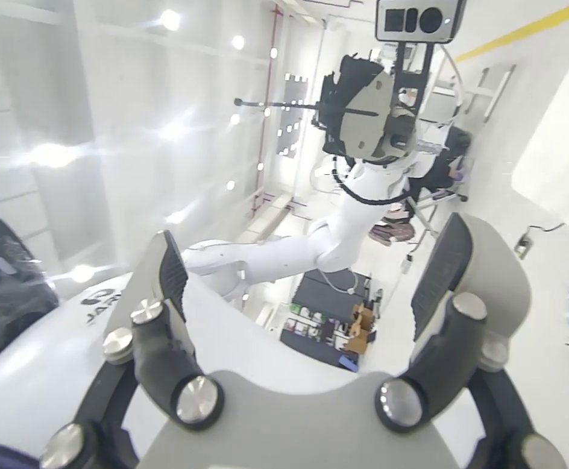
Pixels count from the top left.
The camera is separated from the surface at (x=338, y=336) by 4.60 metres.
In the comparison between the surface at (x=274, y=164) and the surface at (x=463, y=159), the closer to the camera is the surface at (x=463, y=159).
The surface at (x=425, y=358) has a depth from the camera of 0.07 metres.
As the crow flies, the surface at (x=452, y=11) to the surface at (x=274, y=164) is 8.40 metres.
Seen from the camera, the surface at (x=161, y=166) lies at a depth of 5.46 metres.
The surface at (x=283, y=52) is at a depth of 7.57 metres.
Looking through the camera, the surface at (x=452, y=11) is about 0.18 metres away.
